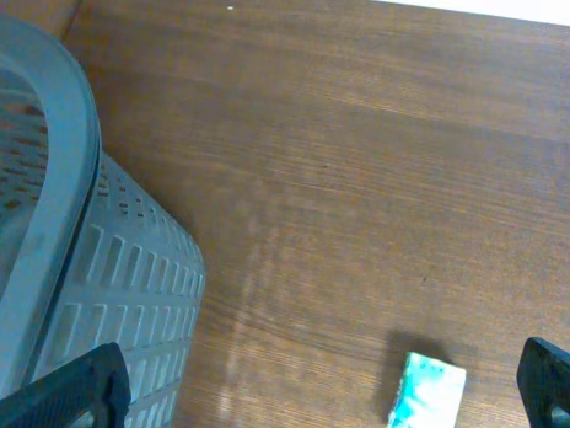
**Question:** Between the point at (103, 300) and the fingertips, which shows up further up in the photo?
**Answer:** the point at (103, 300)

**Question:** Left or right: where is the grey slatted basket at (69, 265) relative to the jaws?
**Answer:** left

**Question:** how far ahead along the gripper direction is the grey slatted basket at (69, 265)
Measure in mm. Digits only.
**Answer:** 59

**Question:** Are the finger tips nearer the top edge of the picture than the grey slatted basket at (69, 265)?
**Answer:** no

